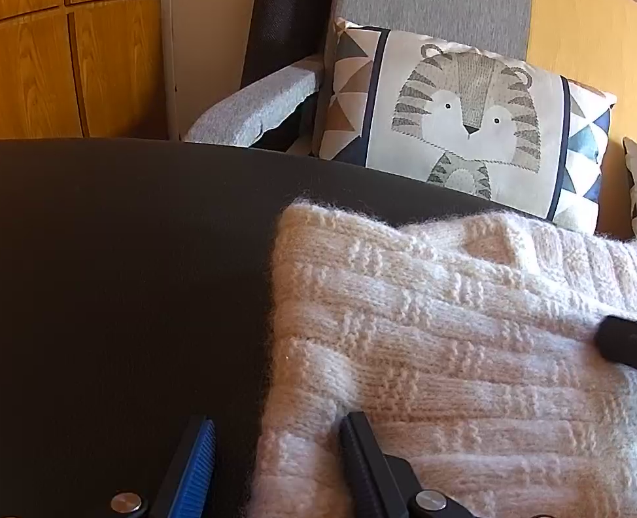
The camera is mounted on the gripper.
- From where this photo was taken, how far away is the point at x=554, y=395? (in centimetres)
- Maybe 12.5 centimetres.
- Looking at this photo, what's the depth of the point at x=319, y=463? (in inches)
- It's 3.8 inches away.
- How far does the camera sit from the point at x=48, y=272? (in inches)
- It's roughly 7.5 inches from the lens.
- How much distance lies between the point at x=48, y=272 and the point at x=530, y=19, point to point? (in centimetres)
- They're about 84.3 centimetres apart.
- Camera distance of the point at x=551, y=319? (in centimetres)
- Close to 15.1 centimetres.
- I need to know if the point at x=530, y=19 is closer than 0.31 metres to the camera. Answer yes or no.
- no
